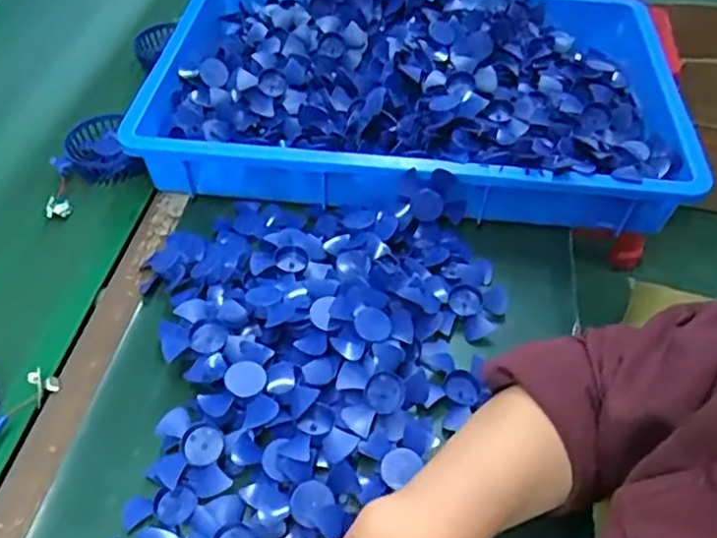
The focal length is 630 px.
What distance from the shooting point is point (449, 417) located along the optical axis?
1.669ft

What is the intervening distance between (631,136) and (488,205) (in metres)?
0.17

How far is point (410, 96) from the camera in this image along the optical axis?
0.69 meters

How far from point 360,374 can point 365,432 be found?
0.146 ft

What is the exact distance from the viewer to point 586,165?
59.8 centimetres

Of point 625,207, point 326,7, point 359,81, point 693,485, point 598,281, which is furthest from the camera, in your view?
point 598,281

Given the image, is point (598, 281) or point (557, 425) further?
point (598, 281)

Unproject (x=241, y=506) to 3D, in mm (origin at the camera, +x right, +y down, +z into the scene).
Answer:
(-83, 169, 446)

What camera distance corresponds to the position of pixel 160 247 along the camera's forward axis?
0.62 m

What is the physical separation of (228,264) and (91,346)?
13.9 centimetres

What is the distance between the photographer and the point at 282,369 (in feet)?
1.63

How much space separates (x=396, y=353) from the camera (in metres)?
0.50

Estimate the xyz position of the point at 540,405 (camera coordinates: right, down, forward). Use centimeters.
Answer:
(11.1, 8.4, 38.6)

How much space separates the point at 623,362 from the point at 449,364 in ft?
0.66

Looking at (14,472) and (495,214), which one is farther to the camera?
(495,214)

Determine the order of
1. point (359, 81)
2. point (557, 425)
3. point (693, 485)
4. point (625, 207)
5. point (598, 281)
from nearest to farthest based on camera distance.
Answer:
point (693, 485)
point (557, 425)
point (625, 207)
point (359, 81)
point (598, 281)

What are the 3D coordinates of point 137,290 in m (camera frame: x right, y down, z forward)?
(-0.209, 0.021, 0.592)

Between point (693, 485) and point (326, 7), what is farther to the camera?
point (326, 7)

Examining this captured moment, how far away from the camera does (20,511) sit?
45.5cm

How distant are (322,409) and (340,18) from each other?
0.46 m

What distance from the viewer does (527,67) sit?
0.74 m

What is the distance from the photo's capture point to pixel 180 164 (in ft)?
2.06

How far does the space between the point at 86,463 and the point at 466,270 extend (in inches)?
14.35
